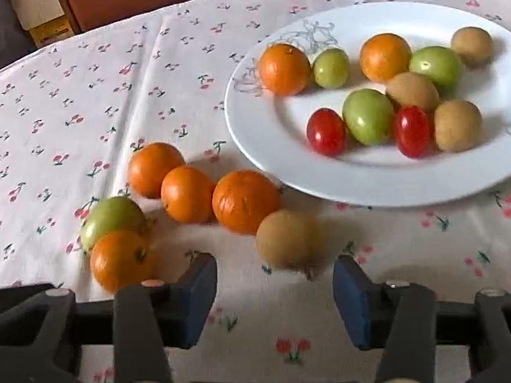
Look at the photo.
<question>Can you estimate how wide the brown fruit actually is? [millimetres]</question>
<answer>roughly 32 mm</answer>
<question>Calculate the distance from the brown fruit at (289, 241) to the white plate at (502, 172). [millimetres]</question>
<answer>I get 108 mm.</answer>
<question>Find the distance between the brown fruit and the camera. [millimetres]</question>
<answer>Its depth is about 185 mm.</answer>
